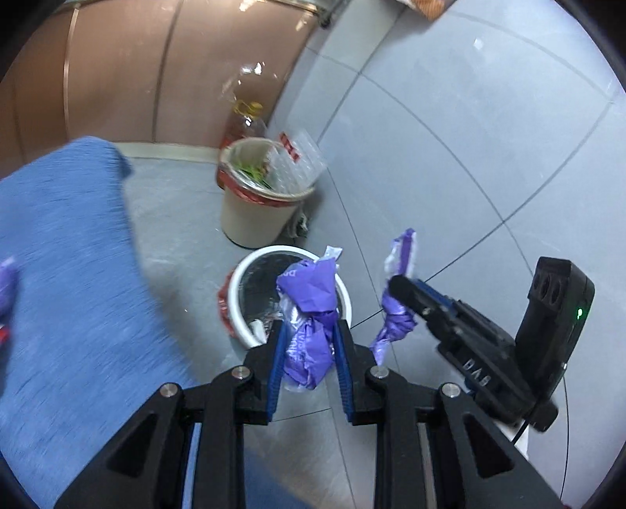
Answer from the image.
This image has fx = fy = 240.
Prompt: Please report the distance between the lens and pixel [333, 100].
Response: 62.1 centimetres

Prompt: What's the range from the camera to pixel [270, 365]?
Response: 8.5 centimetres

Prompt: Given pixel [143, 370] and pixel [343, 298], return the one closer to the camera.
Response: pixel [143, 370]

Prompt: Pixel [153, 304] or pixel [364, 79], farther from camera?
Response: pixel [364, 79]

